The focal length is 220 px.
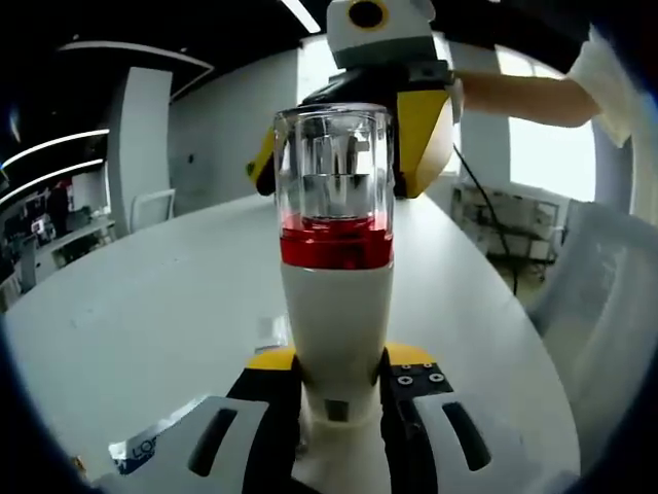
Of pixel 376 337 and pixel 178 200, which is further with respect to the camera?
pixel 178 200

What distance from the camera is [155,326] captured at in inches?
7.09

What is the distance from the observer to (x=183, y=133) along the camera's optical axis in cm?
242.5

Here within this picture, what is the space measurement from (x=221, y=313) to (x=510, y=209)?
8.054 ft

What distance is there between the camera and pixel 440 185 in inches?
77.34

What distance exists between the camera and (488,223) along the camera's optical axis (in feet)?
5.783

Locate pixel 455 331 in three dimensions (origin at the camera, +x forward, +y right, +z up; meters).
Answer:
(0.183, 0.121, -0.085)

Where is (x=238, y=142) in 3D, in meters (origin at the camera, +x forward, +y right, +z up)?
(2.355, -1.219, 1.318)

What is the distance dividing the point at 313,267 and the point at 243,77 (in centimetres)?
318.9

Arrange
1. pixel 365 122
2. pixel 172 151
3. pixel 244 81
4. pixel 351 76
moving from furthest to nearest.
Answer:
1. pixel 172 151
2. pixel 244 81
3. pixel 351 76
4. pixel 365 122

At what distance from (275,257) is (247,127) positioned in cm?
259.9

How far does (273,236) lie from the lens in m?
0.497

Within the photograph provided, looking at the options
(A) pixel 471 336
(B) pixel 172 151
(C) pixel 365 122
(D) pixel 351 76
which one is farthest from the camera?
(B) pixel 172 151

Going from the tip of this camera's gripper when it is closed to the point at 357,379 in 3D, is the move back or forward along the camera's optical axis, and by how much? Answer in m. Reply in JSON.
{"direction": "back", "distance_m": 0.043}

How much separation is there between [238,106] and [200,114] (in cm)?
70.9

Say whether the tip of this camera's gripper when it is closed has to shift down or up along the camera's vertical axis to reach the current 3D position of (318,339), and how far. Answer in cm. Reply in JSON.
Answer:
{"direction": "up", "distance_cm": 1.8}

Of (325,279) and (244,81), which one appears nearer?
(325,279)

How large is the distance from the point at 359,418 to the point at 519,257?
2.625 metres

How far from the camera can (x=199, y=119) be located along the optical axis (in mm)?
2328

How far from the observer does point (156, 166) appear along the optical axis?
191.8cm

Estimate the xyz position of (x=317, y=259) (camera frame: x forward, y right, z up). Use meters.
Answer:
(0.063, -0.005, -0.004)

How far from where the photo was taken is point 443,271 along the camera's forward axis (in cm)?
30.8

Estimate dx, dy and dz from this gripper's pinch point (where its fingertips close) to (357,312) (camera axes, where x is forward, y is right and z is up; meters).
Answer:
(-0.058, 0.010, 0.030)

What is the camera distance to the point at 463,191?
175.0 cm

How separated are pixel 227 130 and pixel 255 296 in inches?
114.14

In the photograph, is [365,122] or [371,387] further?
[371,387]

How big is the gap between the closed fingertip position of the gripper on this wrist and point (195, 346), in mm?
147
